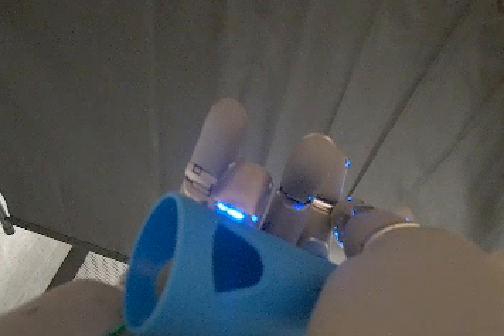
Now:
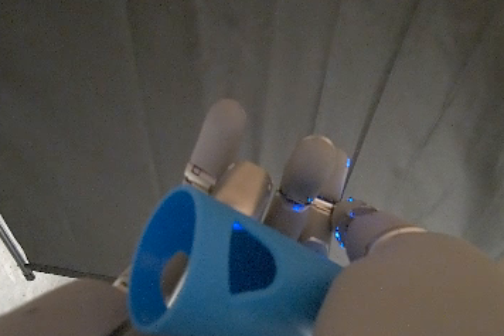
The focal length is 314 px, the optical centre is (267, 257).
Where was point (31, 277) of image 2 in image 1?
[11, 231]
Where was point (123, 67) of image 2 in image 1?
[141, 34]
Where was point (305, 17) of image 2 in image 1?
[337, 21]
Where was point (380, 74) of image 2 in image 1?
[402, 94]
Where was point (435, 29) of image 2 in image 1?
[464, 60]
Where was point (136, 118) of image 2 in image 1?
[147, 89]
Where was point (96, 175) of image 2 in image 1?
[96, 139]
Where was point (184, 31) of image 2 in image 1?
[211, 10]
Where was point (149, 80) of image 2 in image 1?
[166, 52]
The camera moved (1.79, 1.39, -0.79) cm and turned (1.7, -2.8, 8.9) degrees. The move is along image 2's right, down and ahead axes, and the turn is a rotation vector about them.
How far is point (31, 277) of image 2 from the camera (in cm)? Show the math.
Same point in image 1: (11, 231)
Lens distortion: small
Without the rotation = (11, 231) rotated by (-1.7, 2.8, -8.9) degrees = (35, 278)
Shift in x = 35 - 31 = 4 px, too small to triangulate
Depth by eye ≈ 89.7 cm
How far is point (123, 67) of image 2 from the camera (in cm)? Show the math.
Same point in image 1: (141, 34)
Lens distortion: small, but non-square pixels can throw off triangulation
Depth by eye ≈ 48.7 cm
